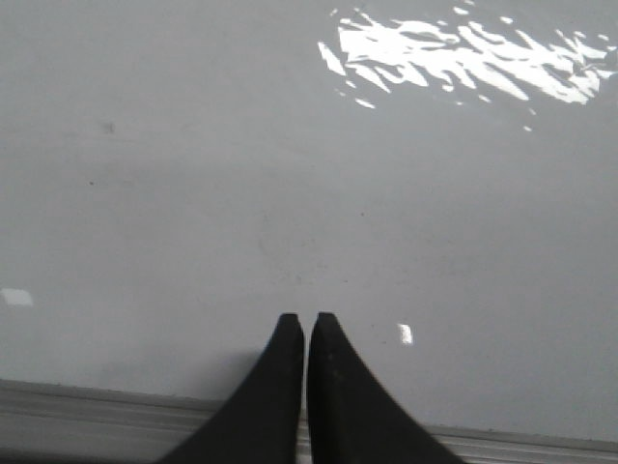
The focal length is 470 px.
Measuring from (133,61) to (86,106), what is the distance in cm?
2.2

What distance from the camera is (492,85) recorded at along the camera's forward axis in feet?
0.57

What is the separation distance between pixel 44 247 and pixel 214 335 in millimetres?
63

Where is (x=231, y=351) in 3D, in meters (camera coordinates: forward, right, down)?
(0.161, -0.026, 0.047)

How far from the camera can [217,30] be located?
0.17m

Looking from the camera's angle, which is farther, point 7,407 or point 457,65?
point 457,65

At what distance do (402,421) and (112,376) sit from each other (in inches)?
4.57

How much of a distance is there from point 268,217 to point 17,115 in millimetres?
92

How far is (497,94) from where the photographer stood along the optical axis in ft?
0.57

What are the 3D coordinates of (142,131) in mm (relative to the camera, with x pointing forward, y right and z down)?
(164, -57, -28)

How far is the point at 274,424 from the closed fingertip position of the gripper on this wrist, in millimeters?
47

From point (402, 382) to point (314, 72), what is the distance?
109 mm

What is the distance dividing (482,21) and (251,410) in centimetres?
15.8

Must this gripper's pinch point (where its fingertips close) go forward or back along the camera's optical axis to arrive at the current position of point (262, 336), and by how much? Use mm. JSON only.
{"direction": "forward", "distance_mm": 42}

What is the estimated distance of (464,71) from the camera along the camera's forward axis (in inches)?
6.83

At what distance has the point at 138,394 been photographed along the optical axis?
153 millimetres

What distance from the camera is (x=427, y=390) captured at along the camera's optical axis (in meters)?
0.16

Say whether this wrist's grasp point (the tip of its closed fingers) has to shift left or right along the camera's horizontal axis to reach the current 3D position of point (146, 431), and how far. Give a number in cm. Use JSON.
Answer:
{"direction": "left", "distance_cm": 4.9}

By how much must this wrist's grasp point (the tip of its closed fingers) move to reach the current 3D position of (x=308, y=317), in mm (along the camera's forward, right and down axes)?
(42, 0, 2)

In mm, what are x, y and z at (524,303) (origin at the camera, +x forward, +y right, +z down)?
(163, 73, 31)

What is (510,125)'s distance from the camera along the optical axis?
0.17 metres

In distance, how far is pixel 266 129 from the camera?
6.49 inches

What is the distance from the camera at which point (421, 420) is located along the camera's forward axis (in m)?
0.15
